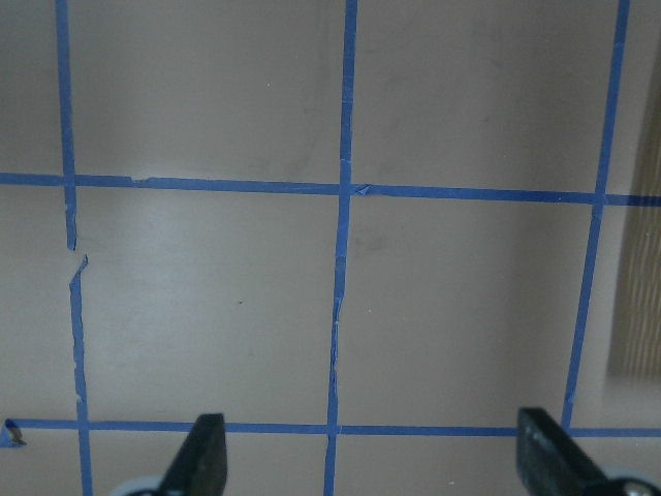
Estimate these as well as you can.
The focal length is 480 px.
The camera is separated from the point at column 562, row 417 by 0.496 metres.
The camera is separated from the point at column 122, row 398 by 0.472 metres.
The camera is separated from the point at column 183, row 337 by 0.462 metres.
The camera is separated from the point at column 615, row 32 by 0.423 metres.
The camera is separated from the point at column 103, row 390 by 0.469 metres.
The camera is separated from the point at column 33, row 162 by 0.424 metres.
